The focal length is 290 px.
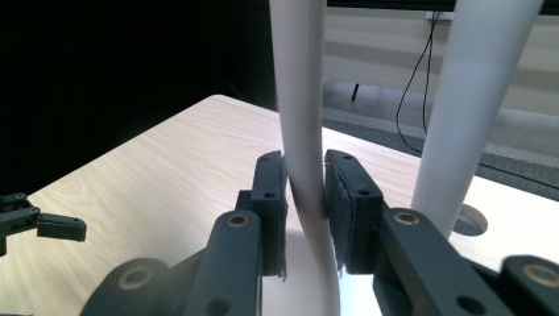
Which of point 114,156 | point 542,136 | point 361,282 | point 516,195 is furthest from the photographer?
point 542,136

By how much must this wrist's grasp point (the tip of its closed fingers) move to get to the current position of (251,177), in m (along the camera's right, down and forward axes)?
(-0.051, 0.023, 0.323)

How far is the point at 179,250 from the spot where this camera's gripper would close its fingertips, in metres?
0.286

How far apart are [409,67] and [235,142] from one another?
1.112 metres

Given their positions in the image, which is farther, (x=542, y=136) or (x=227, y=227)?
(x=542, y=136)

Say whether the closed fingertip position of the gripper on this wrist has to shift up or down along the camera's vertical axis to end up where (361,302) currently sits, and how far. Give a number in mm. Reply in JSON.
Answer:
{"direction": "down", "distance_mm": 127}

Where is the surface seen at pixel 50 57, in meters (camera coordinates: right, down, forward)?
(-0.702, -0.309, 0.874)

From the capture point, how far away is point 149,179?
1.505 feet

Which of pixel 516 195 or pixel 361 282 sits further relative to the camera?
pixel 516 195

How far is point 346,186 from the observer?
0.267 feet

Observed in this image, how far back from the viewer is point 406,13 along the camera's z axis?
117.9 centimetres

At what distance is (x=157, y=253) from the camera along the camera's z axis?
34.5cm

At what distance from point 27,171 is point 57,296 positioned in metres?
0.839

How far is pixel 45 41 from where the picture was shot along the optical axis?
2.801 ft

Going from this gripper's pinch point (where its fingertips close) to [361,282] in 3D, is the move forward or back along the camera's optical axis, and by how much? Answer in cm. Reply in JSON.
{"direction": "forward", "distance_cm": 16.6}

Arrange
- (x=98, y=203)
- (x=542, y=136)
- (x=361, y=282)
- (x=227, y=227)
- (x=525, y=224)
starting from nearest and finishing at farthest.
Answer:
(x=227, y=227), (x=361, y=282), (x=525, y=224), (x=98, y=203), (x=542, y=136)

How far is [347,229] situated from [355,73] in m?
1.536

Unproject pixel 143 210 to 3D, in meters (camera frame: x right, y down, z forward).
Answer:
(-0.194, 0.075, 0.408)

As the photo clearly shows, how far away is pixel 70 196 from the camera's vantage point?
45.0 cm

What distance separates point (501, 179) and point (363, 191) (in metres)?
1.524

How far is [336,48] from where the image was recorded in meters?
1.477

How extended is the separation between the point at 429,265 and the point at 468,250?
0.313 m

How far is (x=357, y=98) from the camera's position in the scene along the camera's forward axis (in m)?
1.868

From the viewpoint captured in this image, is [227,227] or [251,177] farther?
[251,177]

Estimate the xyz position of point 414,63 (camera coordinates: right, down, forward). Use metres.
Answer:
(0.610, -0.422, 1.283)

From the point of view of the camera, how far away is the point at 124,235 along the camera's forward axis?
1.231 feet

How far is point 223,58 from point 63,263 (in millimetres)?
1185
